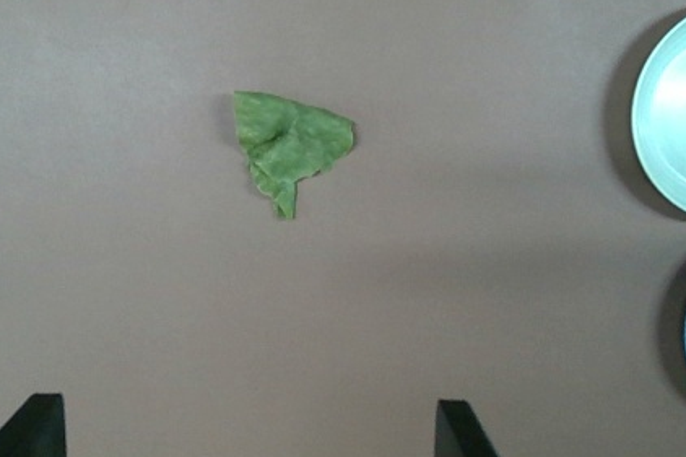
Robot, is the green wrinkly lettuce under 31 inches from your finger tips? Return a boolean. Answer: True
